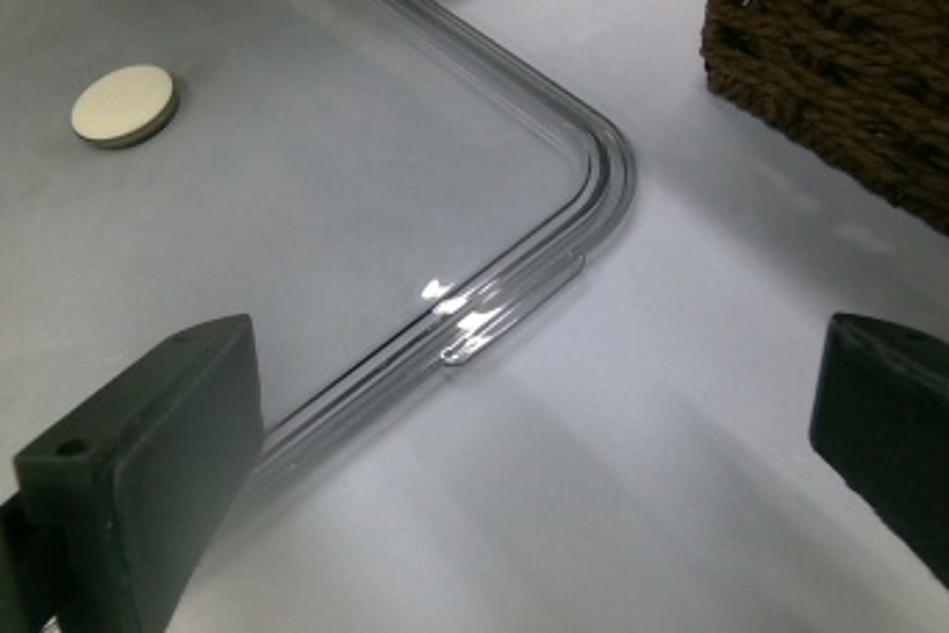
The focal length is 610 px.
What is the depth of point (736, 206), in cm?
15.0
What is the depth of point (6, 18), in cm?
24.9
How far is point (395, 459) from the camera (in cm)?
12.9
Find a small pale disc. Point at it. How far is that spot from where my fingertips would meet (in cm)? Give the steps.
Where the fingertips would meet: pixel (526, 333), depth: about 11.2 cm
Small pale disc: pixel (126, 106), depth: about 19.9 cm
Forward = object depth - fingertip depth = 19.9 - 11.2 = 8.7 cm
Right of the fingertips: about -12.6 cm
Down from the fingertips: about -7.0 cm
Distance = sqrt(forward^2 + right^2 + down^2) = sqrt(8.7^2 + (-12.6)^2 + (-7.0)^2) = 16.8 cm
